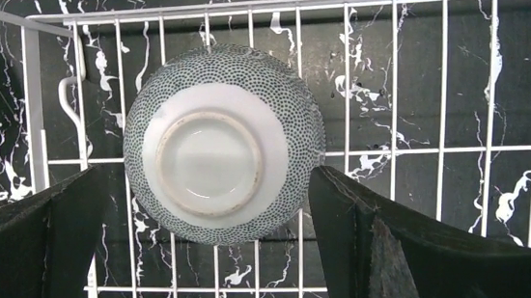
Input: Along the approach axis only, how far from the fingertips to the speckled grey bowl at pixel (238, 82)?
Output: 0.048 m.
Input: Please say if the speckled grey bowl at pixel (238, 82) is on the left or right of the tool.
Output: Right.
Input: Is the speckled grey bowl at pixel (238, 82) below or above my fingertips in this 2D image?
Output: Above.
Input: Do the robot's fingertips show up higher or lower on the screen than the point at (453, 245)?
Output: Higher.
